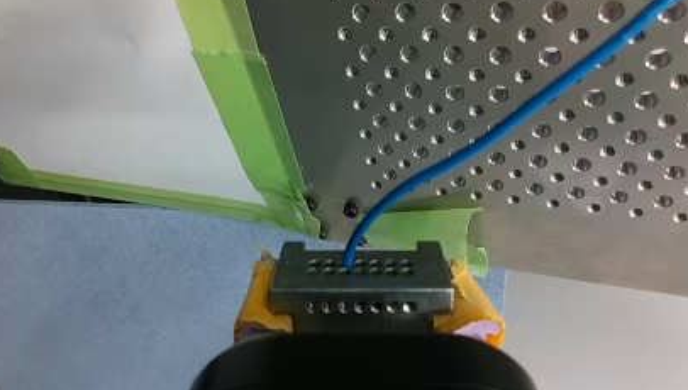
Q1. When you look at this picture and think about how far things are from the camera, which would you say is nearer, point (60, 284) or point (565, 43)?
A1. Point (565, 43)

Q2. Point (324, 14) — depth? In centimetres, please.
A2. Around 23.9 centimetres

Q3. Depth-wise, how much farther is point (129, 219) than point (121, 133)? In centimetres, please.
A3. Around 8.1 centimetres

